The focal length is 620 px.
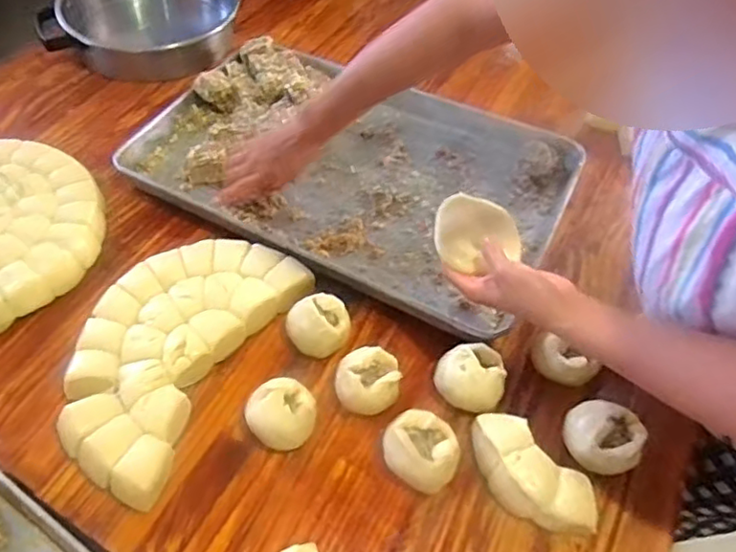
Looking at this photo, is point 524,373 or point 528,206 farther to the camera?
point 528,206

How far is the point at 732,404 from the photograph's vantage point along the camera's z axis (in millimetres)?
533

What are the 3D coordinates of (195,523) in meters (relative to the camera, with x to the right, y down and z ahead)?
(-0.178, 0.253, 0.623)

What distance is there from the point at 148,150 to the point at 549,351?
646 mm

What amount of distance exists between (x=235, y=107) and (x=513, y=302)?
596 millimetres

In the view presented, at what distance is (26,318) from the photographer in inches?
29.29

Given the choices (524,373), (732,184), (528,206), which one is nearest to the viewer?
(732,184)

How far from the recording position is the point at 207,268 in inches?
30.40

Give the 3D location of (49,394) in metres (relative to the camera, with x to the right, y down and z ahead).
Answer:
(-0.376, 0.140, 0.690)

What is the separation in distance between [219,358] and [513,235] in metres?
0.360

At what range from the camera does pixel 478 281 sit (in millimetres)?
656

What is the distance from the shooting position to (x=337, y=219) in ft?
2.937

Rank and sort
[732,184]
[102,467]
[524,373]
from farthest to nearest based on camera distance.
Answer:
[524,373] → [102,467] → [732,184]

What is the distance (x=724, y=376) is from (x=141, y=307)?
0.588 meters

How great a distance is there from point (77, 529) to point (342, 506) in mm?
274

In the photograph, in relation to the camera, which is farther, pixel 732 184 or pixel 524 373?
pixel 524 373

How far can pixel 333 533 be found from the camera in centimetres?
64.0

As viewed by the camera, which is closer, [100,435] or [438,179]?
[100,435]

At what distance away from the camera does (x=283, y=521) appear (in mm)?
639

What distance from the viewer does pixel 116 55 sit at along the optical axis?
1051 millimetres

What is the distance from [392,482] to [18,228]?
0.571 meters

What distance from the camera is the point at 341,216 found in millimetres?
901

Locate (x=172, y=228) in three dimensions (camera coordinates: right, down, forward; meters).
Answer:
(-0.282, -0.069, 0.860)
